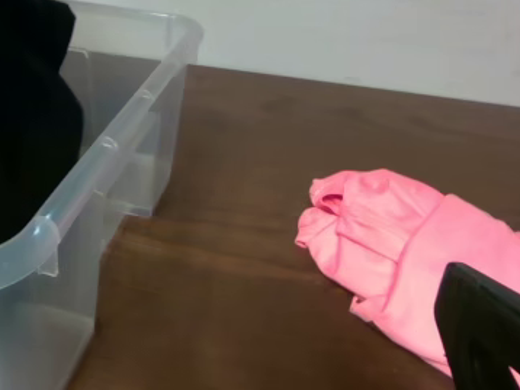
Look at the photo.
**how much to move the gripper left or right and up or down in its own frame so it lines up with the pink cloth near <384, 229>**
right: 114 mm, down: 113 mm

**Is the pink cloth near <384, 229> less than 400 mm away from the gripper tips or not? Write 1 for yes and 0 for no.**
1

